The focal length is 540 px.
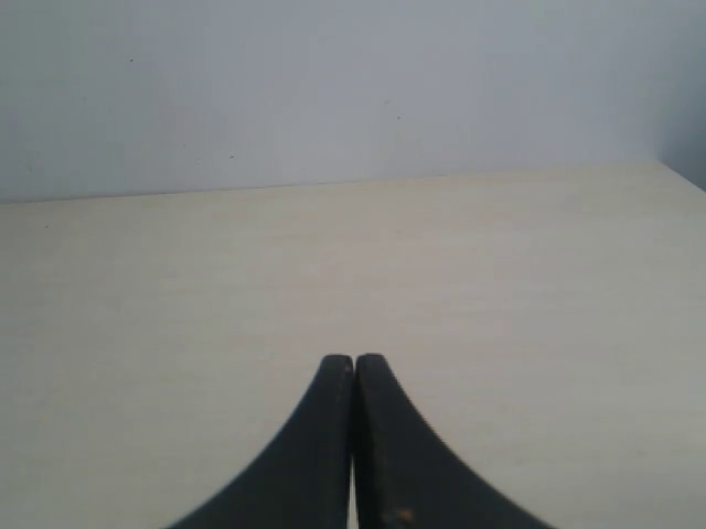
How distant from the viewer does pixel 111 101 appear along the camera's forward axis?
2.076 ft

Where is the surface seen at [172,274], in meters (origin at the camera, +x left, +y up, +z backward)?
(0.173, -0.030, -0.527)

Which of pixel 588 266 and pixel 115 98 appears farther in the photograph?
pixel 115 98

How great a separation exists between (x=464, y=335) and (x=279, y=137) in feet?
1.176

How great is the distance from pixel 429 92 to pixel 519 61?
4.12 inches

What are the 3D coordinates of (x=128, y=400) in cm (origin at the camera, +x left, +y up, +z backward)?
(15.7, -11.0, -38.5)

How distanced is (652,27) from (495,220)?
0.923 ft

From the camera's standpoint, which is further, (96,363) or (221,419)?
(96,363)

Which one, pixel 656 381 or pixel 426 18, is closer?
pixel 656 381

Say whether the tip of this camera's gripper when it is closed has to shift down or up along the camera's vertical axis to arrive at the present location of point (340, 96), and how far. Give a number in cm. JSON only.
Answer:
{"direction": "up", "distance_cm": 20.5}

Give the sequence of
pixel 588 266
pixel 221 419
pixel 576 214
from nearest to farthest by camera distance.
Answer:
pixel 221 419 < pixel 588 266 < pixel 576 214

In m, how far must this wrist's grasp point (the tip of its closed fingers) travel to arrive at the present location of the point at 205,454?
0.260

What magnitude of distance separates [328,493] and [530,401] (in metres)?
0.332

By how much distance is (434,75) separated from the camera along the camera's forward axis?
2.062 ft

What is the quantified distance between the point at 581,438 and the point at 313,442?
0.313 metres

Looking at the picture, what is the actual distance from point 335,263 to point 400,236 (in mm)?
83

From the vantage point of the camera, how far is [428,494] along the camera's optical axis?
6.8cm

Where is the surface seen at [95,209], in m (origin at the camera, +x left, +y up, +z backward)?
(0.309, 0.041, -0.662)

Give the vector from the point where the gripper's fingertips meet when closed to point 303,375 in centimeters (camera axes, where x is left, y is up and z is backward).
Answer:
(3.4, -6.4, -27.7)

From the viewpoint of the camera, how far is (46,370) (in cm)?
41.7

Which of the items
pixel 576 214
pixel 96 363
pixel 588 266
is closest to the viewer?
pixel 96 363

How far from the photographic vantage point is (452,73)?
62.9 centimetres

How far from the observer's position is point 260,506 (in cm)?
6.4

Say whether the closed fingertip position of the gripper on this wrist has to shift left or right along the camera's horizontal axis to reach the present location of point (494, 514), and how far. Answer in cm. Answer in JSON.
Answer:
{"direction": "right", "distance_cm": 1.7}

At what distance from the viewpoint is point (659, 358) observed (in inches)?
15.54

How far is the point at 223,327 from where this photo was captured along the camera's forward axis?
1.475ft

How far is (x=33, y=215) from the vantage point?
65.8 centimetres
